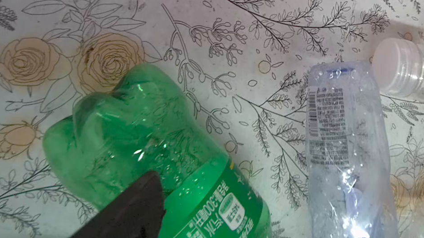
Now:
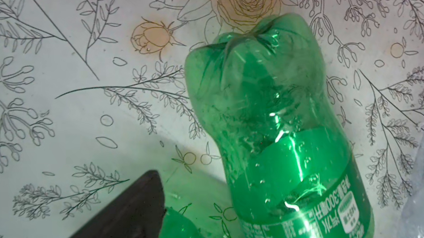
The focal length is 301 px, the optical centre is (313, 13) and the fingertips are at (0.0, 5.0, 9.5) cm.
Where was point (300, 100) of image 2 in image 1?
[167, 136]
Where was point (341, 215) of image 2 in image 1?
[223, 216]
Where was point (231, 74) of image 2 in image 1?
[88, 138]
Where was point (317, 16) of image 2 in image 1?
[183, 62]
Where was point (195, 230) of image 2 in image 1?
out of view
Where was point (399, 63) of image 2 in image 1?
[270, 77]
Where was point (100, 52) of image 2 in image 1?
out of view
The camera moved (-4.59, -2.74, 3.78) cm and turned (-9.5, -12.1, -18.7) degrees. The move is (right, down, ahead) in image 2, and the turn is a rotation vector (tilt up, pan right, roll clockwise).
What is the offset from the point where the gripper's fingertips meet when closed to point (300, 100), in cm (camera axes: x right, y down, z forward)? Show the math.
Same point in image 1: (167, 136)
Lens distortion: small
Corrected for the turn = (167, 136) rotated by (9.5, 12.1, 18.7) degrees = (223, 38)
Shift in x = 223 - 300 = -77 px
Pixels from centre = 223 - 313 = -90 px
Depth = (focal length × move right - pixels from centre × move ahead) / shift = (301 × (-4.59) - (-90) × 3.78) / (-77) = (-1381.59 - (-340.2)) / (-77) = -1041.39 / (-77) = 13.5 cm
Right of the camera ≈ -0.6 cm
Down from the camera ≈ 3.7 cm
Offset = (right, down, depth) - fingertips = (-0.6, 3.7, 13.5) - (0.0, 5.0, 9.5) = (-0.6, -1.3, 4.0) cm
Would closing now pinch that exact spot? no
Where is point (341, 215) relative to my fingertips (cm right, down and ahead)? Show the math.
Same point in image 1: (223, 216)
Lens distortion: small
Corrected for the turn = (223, 216) rotated by (9.5, 12.1, 18.7) degrees = (248, 119)
Shift in y = 119 - 215 = -96 px
Pixels from centre = 119 - 13 = 106 px
Depth = (focal length × move down - pixels from centre × move ahead) / shift = (301 × (-2.74) - 106 × 3.78) / (-96) = (-824.74 - 400.68) / (-96) = -1225.42 / (-96) = 12.8 cm
Right of the camera ≈ 1.2 cm
Down from the camera ≈ 8.1 cm
Offset = (right, down, depth) - fingertips = (1.2, 8.1, 12.8) - (0.0, 5.0, 9.5) = (1.2, 3.1, 3.3) cm
Would closing now pinch that exact spot? no
